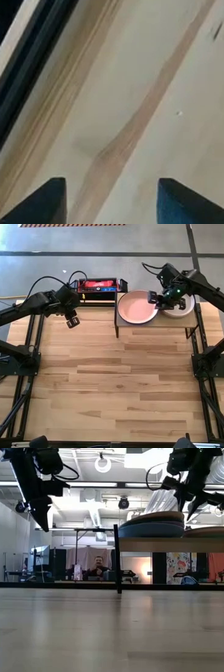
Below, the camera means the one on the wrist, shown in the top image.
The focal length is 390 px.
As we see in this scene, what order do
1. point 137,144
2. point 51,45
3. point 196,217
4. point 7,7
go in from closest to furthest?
point 196,217, point 137,144, point 51,45, point 7,7

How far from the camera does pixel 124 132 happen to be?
0.291m

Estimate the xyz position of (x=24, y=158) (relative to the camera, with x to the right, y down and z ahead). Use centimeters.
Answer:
(-7.0, 3.7, 30.8)

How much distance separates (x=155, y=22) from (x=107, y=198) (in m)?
0.134

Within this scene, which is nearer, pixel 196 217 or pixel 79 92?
pixel 196 217

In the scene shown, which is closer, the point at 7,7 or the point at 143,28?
the point at 143,28

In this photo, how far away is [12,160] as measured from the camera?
12.23 inches

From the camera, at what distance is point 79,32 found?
31.1cm

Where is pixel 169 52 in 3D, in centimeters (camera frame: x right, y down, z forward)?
(4.1, -4.3, 29.1)

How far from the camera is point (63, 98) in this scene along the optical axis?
30.7cm

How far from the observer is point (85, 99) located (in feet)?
0.990

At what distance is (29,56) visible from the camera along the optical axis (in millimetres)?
300

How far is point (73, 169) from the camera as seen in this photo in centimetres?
29.7

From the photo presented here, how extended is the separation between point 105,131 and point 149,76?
0.168 feet

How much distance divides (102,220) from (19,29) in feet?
0.530

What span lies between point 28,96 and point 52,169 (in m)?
0.062

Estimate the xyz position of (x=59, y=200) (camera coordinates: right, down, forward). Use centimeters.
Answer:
(-1.2, 2.0, 8.9)

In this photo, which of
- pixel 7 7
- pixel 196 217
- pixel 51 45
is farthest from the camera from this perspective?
pixel 7 7

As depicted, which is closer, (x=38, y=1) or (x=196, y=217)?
(x=196, y=217)

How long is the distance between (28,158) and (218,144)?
0.144 meters

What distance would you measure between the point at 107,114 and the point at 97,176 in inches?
1.84

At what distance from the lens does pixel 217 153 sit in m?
0.273

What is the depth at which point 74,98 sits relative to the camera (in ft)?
0.998
